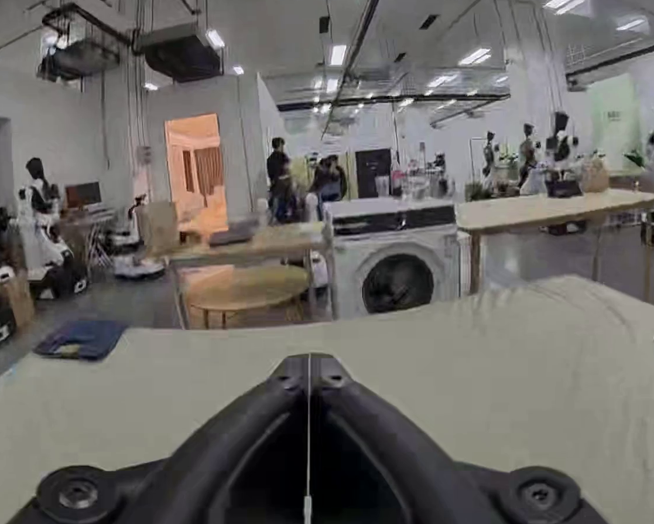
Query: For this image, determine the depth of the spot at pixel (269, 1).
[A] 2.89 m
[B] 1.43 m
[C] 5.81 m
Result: C
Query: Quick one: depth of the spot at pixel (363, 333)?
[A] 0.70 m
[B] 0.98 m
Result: B
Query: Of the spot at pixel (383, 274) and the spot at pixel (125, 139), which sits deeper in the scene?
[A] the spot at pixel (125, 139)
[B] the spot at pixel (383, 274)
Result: A
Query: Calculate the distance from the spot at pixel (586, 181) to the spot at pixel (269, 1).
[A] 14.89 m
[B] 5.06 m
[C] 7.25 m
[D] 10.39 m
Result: C
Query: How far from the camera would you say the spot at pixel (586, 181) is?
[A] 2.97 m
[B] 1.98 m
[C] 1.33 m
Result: B
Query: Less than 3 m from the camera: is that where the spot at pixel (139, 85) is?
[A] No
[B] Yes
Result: A
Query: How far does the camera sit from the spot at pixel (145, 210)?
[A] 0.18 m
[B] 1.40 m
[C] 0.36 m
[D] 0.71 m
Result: B
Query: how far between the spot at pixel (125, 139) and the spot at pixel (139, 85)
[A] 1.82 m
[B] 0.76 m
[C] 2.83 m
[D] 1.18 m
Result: D
